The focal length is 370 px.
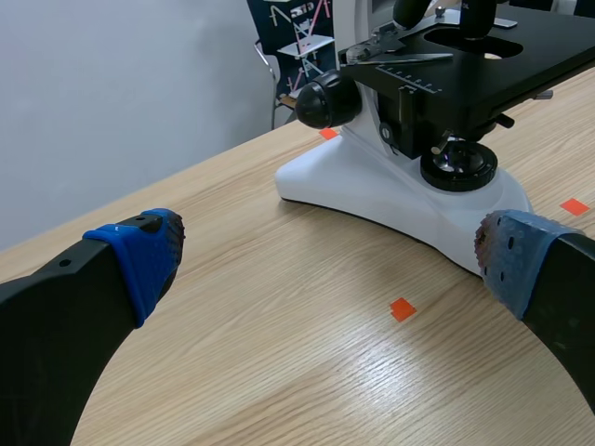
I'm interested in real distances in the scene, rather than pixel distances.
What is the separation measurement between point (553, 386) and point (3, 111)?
4.911 feet

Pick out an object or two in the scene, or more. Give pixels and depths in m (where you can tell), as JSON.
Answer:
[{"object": "black stage", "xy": [493, 55]}, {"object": "bare wooden counter", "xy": [279, 372], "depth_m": 0.311}, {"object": "microscope", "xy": [371, 186], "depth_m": 0.369}]

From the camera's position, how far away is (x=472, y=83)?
219 mm

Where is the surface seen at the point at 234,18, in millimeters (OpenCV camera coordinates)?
(-252, -809, 1384)

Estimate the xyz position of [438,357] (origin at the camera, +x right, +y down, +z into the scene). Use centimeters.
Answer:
(11.1, 10.3, 29.2)

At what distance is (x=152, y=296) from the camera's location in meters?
0.10

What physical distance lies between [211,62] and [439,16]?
50.88 inches

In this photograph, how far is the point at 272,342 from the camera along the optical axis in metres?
0.33

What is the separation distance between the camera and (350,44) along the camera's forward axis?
0.34m

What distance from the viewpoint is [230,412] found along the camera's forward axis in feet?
0.97

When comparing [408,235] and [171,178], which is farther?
[171,178]

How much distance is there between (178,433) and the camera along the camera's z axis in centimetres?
29.2

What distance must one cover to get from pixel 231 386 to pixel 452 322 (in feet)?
0.64

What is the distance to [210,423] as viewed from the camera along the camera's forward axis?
0.29 m

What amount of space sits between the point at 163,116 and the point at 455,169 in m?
1.33

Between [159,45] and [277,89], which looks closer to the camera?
[159,45]

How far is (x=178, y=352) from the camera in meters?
0.35

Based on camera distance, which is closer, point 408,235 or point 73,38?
point 408,235
